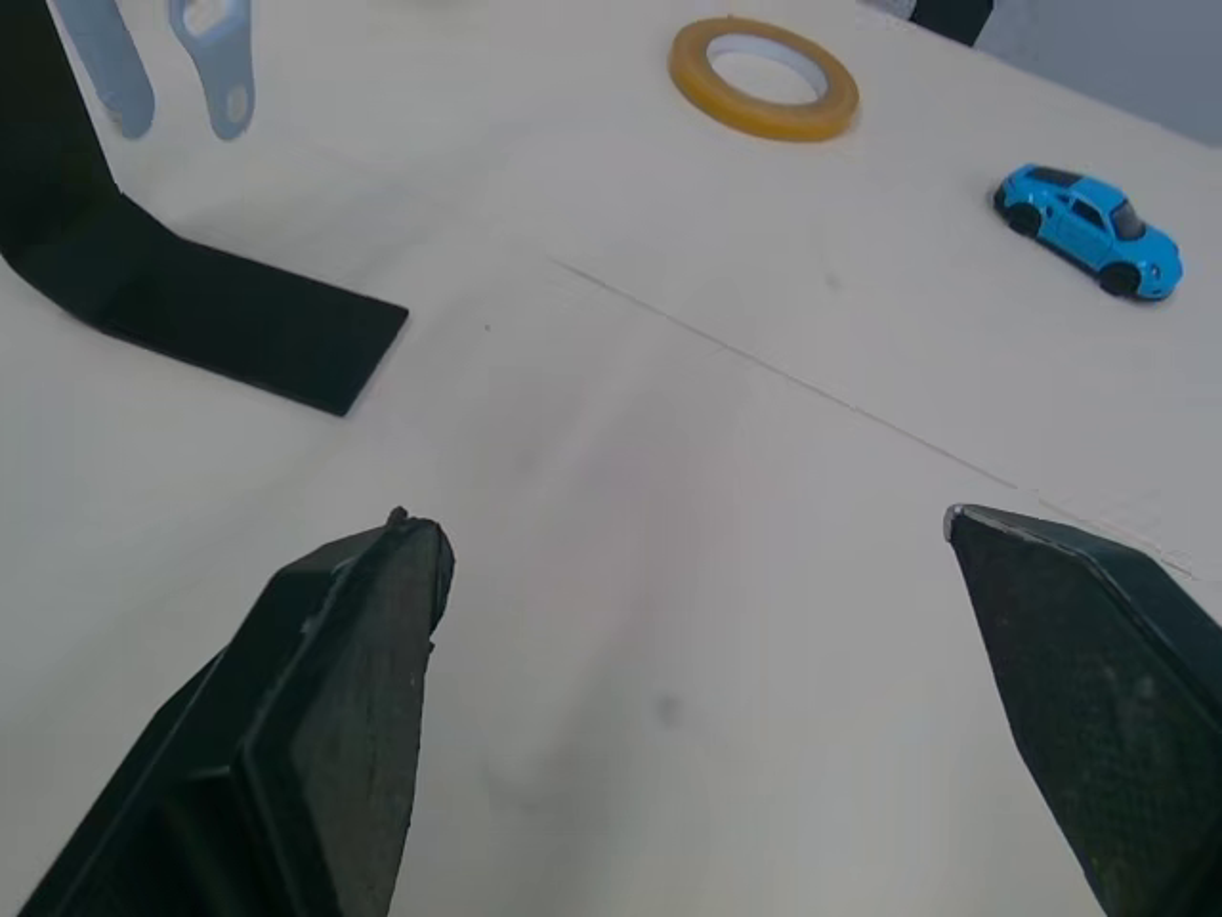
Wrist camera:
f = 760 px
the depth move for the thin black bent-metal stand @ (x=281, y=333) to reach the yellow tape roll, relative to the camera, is farther
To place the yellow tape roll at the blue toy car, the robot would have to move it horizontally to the right in the image.
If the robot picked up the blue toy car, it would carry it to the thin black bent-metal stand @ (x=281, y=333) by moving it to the left in the frame.
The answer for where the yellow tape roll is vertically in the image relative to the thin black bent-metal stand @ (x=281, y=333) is up.
